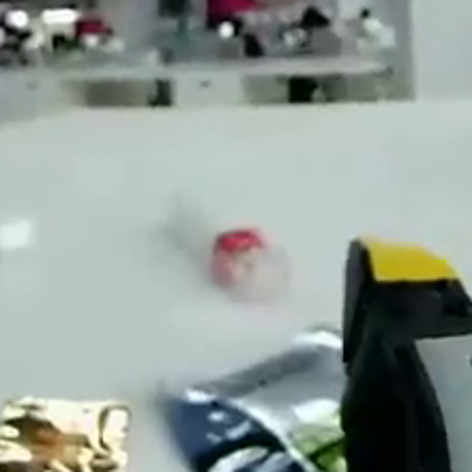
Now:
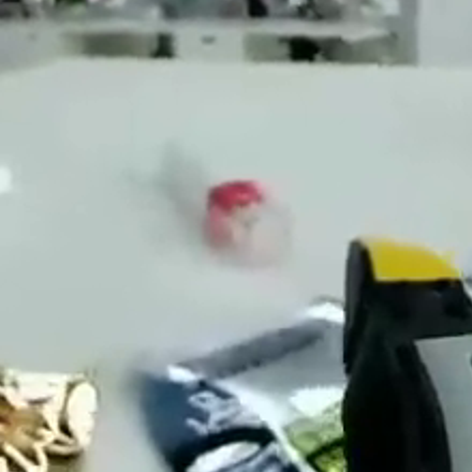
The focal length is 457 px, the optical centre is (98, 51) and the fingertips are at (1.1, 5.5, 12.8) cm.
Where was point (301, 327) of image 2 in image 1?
[300, 351]
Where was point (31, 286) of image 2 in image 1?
[59, 329]
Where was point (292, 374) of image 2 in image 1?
[294, 390]
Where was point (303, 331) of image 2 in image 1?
[302, 355]
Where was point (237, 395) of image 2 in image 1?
[247, 411]
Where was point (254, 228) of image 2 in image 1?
[256, 269]
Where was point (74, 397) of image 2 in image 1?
[108, 420]
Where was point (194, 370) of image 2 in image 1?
[208, 392]
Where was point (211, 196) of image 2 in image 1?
[217, 242]
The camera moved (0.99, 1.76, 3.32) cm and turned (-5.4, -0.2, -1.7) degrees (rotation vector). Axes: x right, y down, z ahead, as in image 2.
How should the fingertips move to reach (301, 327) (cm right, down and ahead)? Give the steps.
Match in image 1: (300, 351)
Lens distortion: too large to triangulate
Depth ≈ 17.1 cm
Right of the camera ≈ 9.6 cm
Down from the camera ≈ 13.0 cm
Offset = (right, down, depth) - fingertips = (9.6, 13.0, 17.1) - (1.1, 5.5, 12.8) = (8.5, 7.5, 4.3) cm
Is that point where the fingertips would close? no
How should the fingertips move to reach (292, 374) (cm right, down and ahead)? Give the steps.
Match in image 1: (294, 390)
Lens distortion: too large to triangulate
Depth ≈ 13.9 cm
Right of the camera ≈ 7.9 cm
Down from the camera ≈ 13.2 cm
Offset = (right, down, depth) - fingertips = (7.9, 13.2, 13.9) - (1.1, 5.5, 12.8) = (6.8, 7.7, 1.1) cm
Is that point where the fingertips would close? no
